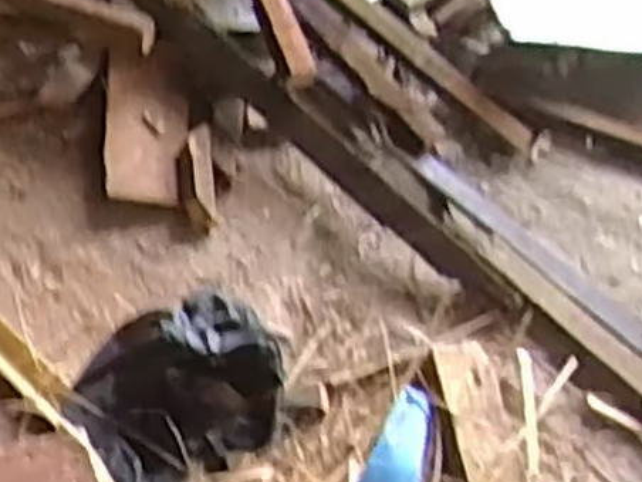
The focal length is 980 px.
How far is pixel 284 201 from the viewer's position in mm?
1050

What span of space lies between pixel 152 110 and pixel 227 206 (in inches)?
5.28

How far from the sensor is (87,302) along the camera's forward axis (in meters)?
0.936

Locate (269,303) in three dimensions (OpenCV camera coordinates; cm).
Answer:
(-5.3, 6.3, 98.6)

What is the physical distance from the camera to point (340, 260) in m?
1.053

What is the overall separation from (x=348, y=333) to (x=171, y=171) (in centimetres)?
24.6

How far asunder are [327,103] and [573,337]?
37.3cm

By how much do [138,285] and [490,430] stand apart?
35.8 centimetres

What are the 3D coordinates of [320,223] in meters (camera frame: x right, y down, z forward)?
(-0.003, -0.017, 1.056)

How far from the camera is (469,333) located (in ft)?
3.285

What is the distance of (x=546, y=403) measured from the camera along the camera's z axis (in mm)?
974

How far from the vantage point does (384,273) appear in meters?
1.063

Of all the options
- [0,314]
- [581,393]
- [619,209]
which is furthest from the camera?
[619,209]

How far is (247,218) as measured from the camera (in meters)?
1.032

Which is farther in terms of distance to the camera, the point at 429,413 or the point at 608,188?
the point at 608,188

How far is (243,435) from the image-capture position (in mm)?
763

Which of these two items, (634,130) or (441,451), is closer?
(441,451)

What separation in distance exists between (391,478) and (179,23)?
52.9 centimetres

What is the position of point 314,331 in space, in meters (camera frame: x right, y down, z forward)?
(-0.008, 0.091, 0.989)

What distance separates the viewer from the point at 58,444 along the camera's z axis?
0.619 meters

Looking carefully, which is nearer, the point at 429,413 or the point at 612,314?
the point at 429,413

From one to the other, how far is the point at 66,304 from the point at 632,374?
1.821 feet

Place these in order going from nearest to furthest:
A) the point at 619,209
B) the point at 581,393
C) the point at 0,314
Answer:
the point at 0,314
the point at 581,393
the point at 619,209
